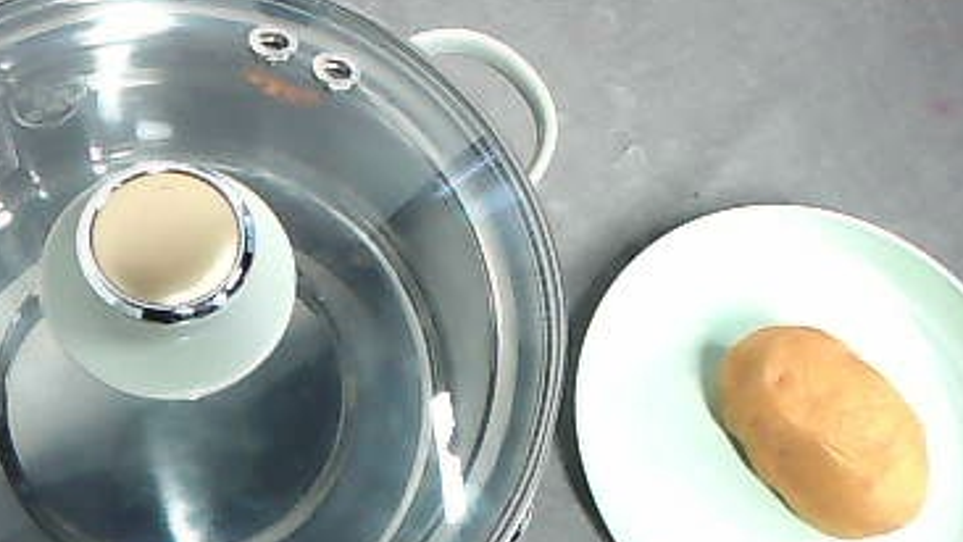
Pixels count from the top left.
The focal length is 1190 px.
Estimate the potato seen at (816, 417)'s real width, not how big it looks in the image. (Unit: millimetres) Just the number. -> 62
